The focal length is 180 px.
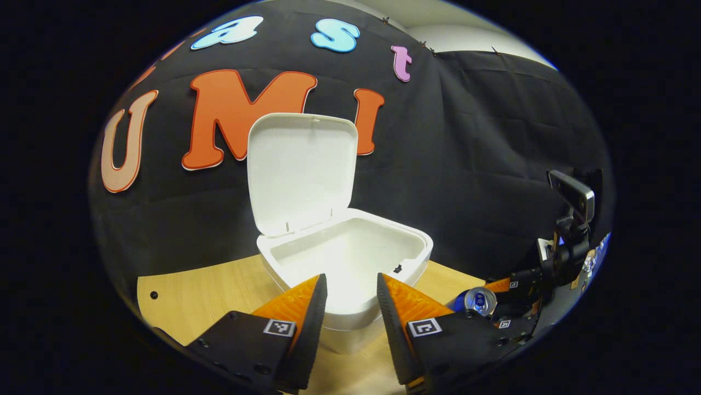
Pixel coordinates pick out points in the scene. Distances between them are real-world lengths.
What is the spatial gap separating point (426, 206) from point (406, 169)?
12.01 inches

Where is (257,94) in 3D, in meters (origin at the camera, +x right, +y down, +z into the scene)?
(-0.245, -0.320, 0.330)

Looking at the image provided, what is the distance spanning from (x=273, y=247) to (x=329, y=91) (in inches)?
21.17

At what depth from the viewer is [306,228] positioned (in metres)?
0.28

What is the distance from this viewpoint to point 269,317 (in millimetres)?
71

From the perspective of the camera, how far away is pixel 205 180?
0.34m

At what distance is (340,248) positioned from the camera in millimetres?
344

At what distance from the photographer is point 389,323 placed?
78 millimetres

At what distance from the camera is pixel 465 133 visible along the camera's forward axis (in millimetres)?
724

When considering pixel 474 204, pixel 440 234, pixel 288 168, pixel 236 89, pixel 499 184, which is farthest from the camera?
pixel 440 234

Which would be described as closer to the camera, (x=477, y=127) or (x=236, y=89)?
(x=236, y=89)

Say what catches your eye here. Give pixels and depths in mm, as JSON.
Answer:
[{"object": "bin", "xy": [350, 263], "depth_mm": 351}]

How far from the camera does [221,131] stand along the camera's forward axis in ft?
1.03

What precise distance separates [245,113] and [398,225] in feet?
1.53

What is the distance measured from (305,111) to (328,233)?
0.41m

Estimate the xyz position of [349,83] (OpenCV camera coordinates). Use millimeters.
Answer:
(-6, -480, 491)

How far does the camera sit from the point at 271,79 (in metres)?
0.33

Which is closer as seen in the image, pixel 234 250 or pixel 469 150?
pixel 234 250
